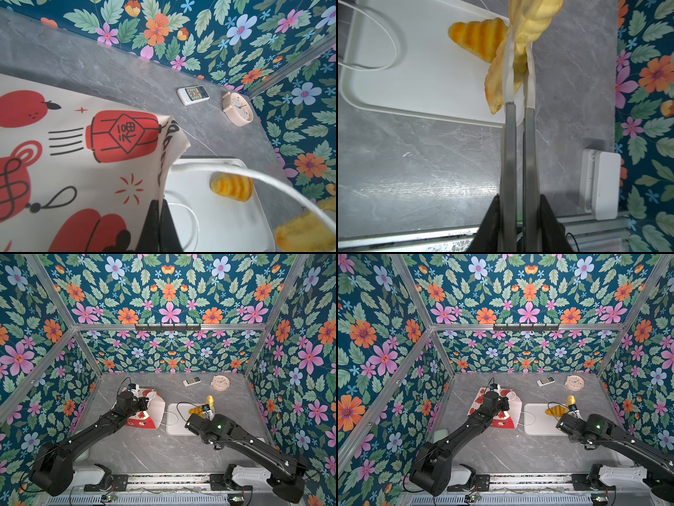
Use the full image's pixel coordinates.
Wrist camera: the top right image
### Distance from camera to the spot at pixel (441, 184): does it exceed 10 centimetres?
Yes

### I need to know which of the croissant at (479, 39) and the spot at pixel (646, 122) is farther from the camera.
spot at pixel (646, 122)

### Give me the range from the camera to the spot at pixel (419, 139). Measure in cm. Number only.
27.5

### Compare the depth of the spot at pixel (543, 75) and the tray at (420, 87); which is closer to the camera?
tray at (420, 87)

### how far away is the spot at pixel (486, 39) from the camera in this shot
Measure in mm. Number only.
256

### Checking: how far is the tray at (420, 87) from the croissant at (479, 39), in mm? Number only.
136

